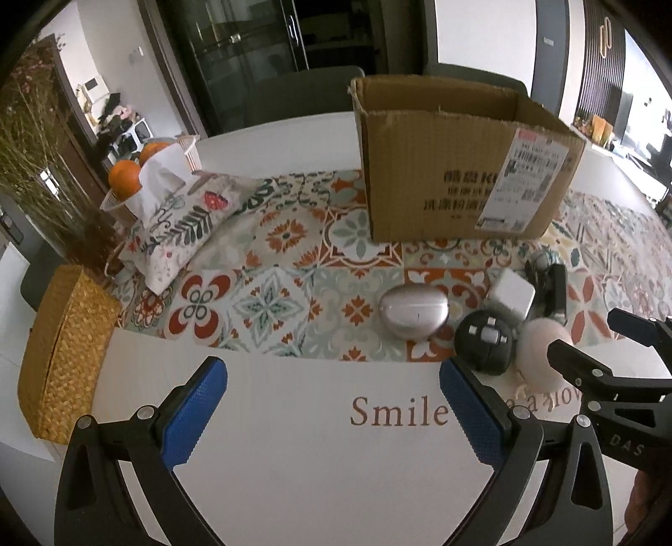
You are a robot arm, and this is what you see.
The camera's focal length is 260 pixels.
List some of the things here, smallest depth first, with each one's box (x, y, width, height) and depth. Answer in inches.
cardboard box: [350, 76, 235, 166]; 7.3 in
white cube: [483, 268, 53, 59]; 7.7 in
floral fabric pouch: [119, 171, 136, 123]; 10.8 in
patterned table runner: [115, 171, 557, 191]; 11.2 in
orange fruit: [139, 142, 32, 25]; 14.4 in
white basket: [176, 135, 26, 37]; 18.2 in
dark chair: [245, 66, 120, 60]; 21.8 in

